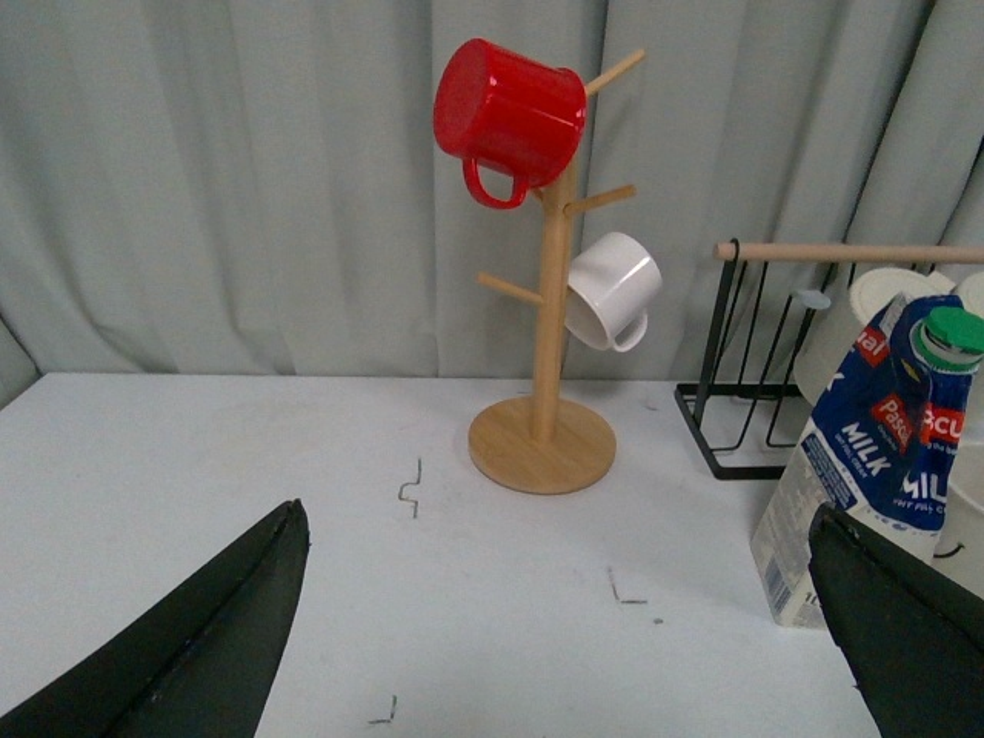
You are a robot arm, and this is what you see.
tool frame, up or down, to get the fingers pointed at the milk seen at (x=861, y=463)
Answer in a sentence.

The gripper should go down.

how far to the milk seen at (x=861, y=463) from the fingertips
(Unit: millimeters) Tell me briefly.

roughly 303 millimeters

